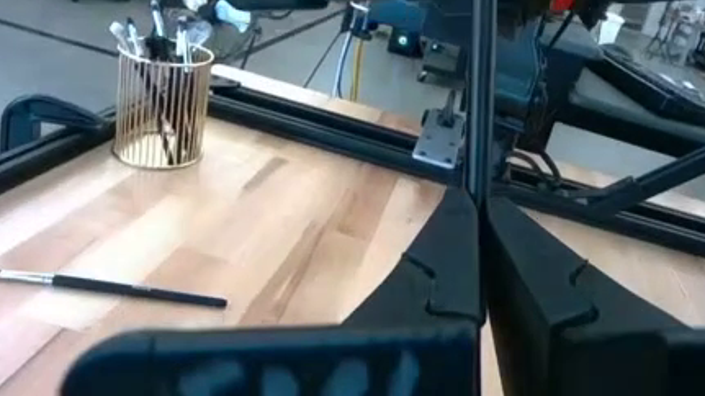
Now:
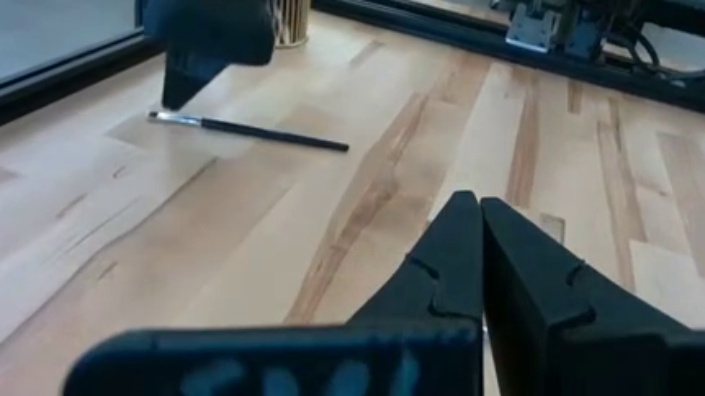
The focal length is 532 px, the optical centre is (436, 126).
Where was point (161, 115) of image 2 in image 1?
[3, 273]
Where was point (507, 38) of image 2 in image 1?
[415, 153]
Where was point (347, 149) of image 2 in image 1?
[225, 305]
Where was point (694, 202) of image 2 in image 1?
hidden
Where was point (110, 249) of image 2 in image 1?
out of view
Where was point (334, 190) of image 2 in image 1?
hidden
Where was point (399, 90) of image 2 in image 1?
[294, 221]
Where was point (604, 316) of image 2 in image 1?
on the gripper
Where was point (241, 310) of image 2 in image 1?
out of view
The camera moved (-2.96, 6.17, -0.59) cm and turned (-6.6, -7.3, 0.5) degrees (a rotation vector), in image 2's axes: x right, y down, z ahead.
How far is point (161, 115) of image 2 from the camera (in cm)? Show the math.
In image 1: (3, 273)
Lens distortion: small
Corrected for the turn = (3, 273) rotated by (6.6, 7.3, -0.5) degrees = (115, 202)
Parallax in y = 202 - 115 = 87 px
Pixels from centre = 202 - 126 = 76 px
Depth = (focal length * move down - pixels from centre * move ahead) / parallax = (532 * 6.17 - 76 * (-0.59)) / 87 = (3282.44 - (-44.84)) / 87 = 3327.28 / 87 = 38.2 cm
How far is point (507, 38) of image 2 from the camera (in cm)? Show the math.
In image 1: (415, 153)
Lens distortion: small
Corrected for the turn = (415, 153) rotated by (6.6, 7.3, -0.5) degrees = (483, 91)
Parallax in y = 91 - 38 = 53 px
Pixels from centre = 91 - 126 = -35 px
Depth = (focal length * move down - pixels from centre * move ahead) / parallax = (532 * 6.17 - (-35) * (-0.59)) / 53 = (3282.44 - 20.65) / 53 = 3261.79 / 53 = 61.5 cm
